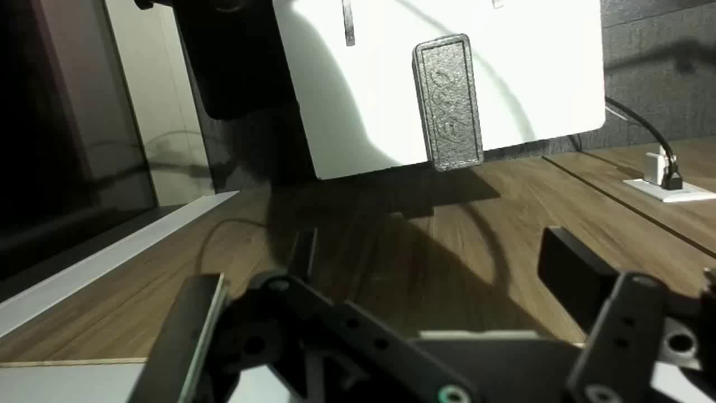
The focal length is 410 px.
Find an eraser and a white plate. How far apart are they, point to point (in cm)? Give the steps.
Eraser: at (448, 103), depth ≈ 41.8 cm
White plate: at (358, 106), depth ≈ 43.5 cm
Offset in the image plane ≈ 9.2 cm
Depth offset = 43.5 - 41.8 = 1.7 cm
Straight-line distance = sqrt(offset in the image plane^2 + depth offset^2) = sqrt(9.2^2 + 1.7^2) = 9.4 cm
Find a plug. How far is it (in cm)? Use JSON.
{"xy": [673, 181], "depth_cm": 69.8}
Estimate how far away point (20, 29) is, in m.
1.031
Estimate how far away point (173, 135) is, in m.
1.332
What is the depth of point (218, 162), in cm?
133.9
